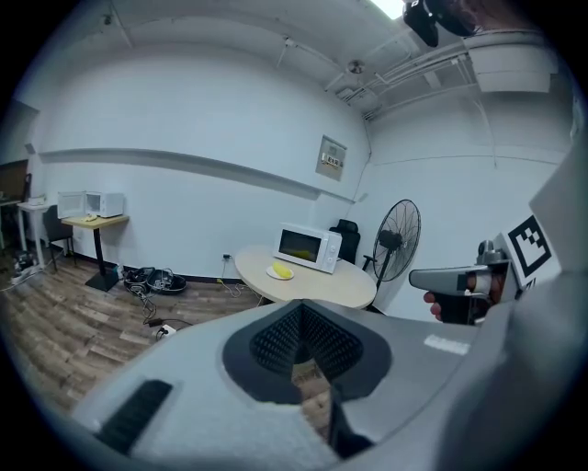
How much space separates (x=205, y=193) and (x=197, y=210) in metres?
0.211

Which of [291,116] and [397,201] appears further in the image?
[397,201]

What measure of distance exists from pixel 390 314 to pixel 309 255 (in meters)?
1.519

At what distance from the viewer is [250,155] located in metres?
1.353

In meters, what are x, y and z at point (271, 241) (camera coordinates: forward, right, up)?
(1.816, -0.337, -0.109)

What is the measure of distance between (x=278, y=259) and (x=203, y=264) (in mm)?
1187

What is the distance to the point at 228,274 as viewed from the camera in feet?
5.459

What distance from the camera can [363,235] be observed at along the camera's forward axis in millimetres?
1989

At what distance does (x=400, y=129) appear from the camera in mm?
1483

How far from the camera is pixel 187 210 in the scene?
1.322 m

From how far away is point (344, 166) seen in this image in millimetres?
1892

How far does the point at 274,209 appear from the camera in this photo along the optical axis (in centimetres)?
174.7

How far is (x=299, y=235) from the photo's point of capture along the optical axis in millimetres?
902

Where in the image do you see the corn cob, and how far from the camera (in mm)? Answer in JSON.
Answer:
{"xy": [282, 270], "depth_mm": 713}

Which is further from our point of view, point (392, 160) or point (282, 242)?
point (392, 160)

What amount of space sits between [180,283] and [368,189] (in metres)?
2.826

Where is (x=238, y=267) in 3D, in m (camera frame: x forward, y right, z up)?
(0.699, -0.313, -0.182)

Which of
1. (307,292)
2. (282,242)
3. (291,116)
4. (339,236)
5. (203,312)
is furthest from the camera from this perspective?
(291,116)
